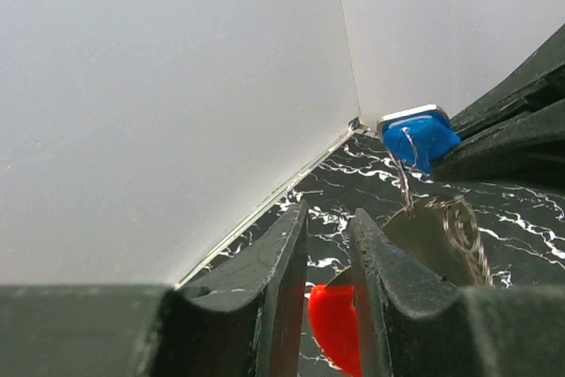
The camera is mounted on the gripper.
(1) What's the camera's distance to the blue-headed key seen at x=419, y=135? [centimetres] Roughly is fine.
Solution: It's roughly 14 centimetres from the lens.
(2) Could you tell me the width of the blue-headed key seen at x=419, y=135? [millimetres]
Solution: Something like 24 millimetres.
